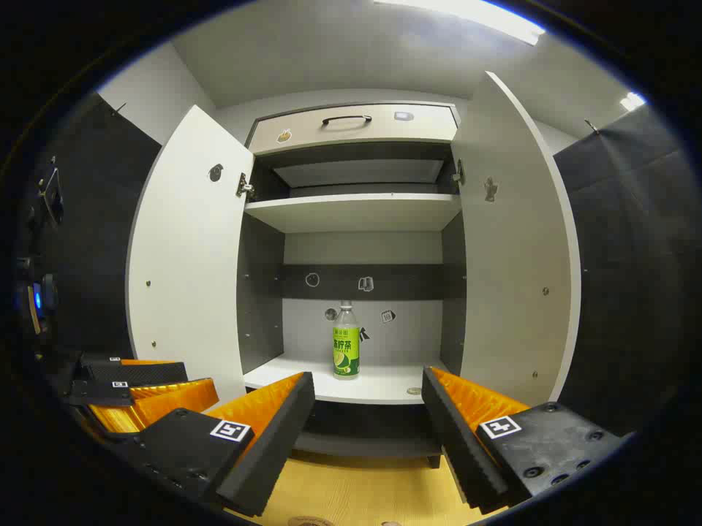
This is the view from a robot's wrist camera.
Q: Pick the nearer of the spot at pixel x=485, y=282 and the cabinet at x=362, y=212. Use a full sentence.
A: Between the spot at pixel x=485, y=282 and the cabinet at x=362, y=212, the one more in the foreground is the spot at pixel x=485, y=282.
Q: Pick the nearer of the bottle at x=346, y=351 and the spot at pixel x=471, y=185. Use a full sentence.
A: Between the bottle at x=346, y=351 and the spot at pixel x=471, y=185, the one more in the foreground is the spot at pixel x=471, y=185.
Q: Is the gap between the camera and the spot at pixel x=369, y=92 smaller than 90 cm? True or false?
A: false
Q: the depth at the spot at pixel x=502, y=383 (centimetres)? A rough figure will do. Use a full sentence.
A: Seen from the camera, the spot at pixel x=502, y=383 lies at a depth of 22 cm.
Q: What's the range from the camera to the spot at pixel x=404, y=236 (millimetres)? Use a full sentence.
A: In camera coordinates, the spot at pixel x=404, y=236 has a depth of 711 mm.
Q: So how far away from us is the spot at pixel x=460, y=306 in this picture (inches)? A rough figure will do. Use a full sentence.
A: From where the picture was taken, the spot at pixel x=460, y=306 is about 19 in away.
